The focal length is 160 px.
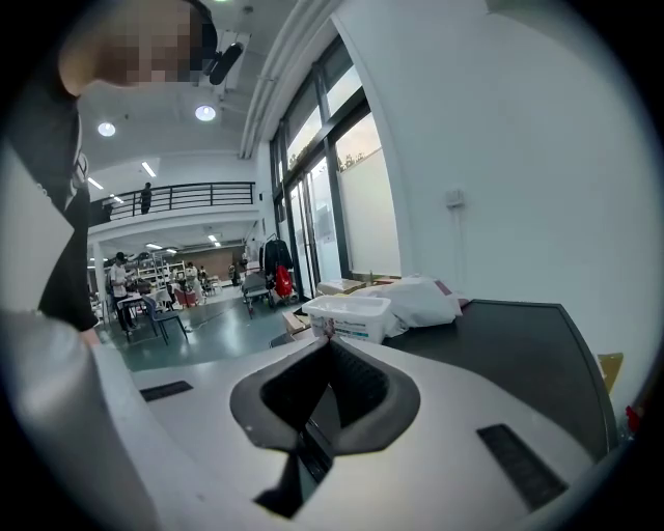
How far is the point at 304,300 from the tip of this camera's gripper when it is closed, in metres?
3.34

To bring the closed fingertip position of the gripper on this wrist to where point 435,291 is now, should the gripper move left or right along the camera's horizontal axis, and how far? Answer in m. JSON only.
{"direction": "right", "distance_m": 0.237}

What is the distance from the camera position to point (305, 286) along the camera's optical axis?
127.61 inches

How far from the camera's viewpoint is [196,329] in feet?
7.58

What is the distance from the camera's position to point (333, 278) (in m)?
2.30

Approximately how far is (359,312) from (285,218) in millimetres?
3915

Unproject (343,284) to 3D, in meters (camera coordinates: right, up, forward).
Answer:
(0.140, -0.232, 1.522)

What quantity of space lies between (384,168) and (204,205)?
5.27 metres

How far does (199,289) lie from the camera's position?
15.932ft

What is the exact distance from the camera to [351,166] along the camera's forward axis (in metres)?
1.69

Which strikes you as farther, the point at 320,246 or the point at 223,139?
the point at 223,139

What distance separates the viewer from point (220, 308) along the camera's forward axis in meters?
3.56

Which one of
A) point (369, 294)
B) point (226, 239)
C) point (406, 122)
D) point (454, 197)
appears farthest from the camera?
point (226, 239)

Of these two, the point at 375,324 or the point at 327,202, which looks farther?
the point at 327,202

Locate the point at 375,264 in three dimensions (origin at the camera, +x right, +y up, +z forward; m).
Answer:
(0.487, -0.042, 1.644)

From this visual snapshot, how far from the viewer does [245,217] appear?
4.70 meters

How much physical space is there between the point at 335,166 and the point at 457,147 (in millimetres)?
1565

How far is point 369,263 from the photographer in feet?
5.58

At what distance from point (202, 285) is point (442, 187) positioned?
24.320ft

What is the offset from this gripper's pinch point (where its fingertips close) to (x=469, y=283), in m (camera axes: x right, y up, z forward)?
(0.757, -0.068, 0.568)

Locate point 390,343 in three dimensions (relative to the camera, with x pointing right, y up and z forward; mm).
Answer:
(120, -163, 276)

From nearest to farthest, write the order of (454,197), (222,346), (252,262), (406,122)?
(454,197)
(406,122)
(222,346)
(252,262)

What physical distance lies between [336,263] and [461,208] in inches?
64.93

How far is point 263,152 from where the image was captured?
4046 mm

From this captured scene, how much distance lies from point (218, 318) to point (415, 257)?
369.8 cm

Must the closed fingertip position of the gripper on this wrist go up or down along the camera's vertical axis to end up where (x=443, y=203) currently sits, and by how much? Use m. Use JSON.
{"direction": "up", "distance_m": 0.369}
